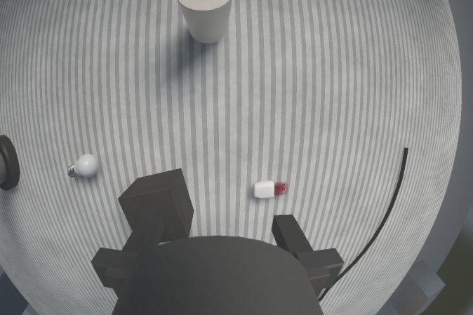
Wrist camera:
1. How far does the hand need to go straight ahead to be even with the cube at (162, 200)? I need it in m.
0.025 m.
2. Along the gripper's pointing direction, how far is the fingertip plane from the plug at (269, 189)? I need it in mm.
65 mm.
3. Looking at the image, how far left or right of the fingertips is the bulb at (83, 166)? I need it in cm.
13.6 cm left.
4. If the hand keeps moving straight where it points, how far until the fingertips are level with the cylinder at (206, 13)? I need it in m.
0.013 m.
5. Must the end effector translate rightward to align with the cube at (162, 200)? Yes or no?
No.
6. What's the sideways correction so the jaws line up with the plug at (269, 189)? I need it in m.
0.052 m right.
